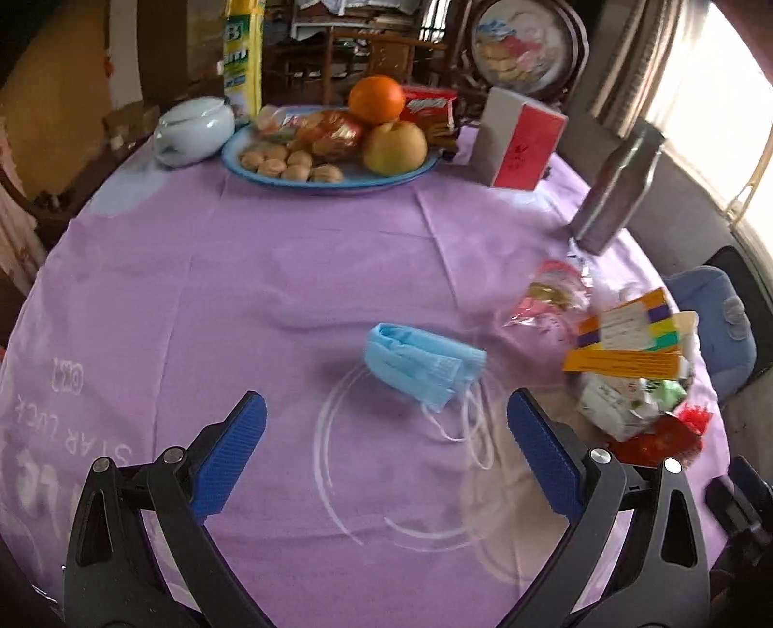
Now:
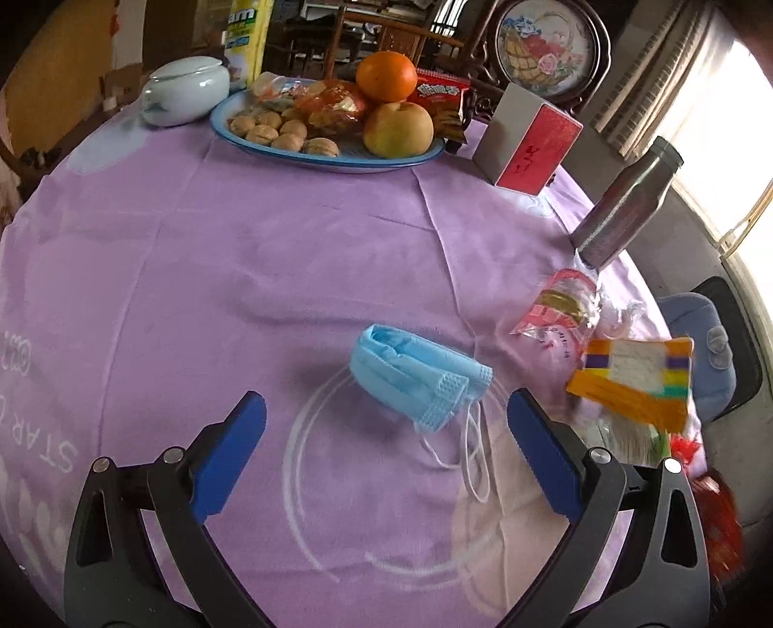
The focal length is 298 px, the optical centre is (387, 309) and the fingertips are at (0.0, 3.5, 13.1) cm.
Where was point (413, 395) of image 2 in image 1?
[417, 379]
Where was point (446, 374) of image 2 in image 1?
[441, 358]
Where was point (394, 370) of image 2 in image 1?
[399, 358]
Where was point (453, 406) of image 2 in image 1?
[450, 384]
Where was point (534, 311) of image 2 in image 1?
[523, 303]
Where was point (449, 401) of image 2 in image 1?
[446, 380]
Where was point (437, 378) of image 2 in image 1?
[434, 361]
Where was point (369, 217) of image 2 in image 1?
[374, 233]
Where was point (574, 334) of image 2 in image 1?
[564, 319]
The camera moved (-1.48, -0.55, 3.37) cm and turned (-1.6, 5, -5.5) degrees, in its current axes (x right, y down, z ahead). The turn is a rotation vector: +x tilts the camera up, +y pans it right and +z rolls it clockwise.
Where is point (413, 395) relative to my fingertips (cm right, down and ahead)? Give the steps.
Match in image 1: (417, 379)
Lens distortion: small
Without the rotation = (417, 379) rotated by (1.6, -5, 5.5) degrees = (384, 371)
Disparity in x = 384 - 413 = -29 px
Pixels from centre = 384 - 387 = -3 px
Depth = (focal length * move right - pixels from centre * move ahead) / disparity = (298 * (-1.48) - (-3) * 3.37) / (-29) = (-441.04 - (-10.11)) / (-29) = -430.93 / (-29) = 14.9 cm
Right of the camera ~ 1.3 cm
Down from the camera ~ 4.5 cm
Offset = (right, down, depth) - fingertips = (1.3, 4.5, 14.9) - (0.0, 3.5, 13.1) = (1.3, 1.0, 1.8) cm
Between the fingers? no
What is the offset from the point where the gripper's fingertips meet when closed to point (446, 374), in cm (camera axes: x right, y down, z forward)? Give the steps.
Match in image 1: (441, 358)
Lens distortion: small
Without the rotation = (441, 358) rotated by (1.6, -5, 5.5) degrees = (410, 353)
Disparity in x = 410 - 446 = -36 px
Pixels from centre = 410 - 387 = 23 px
Depth = (focal length * move right - pixels from centre * move ahead) / disparity = (298 * (-1.48) - 23 * 3.37) / (-36) = (-441.04 - 77.51) / (-36) = -518.55 / (-36) = 14.4 cm
Right of the camera ~ 2.9 cm
Down from the camera ~ 3.3 cm
Offset = (right, down, depth) - fingertips = (2.9, 3.3, 14.4) - (0.0, 3.5, 13.1) = (2.9, -0.2, 1.3) cm
Between the fingers? maybe
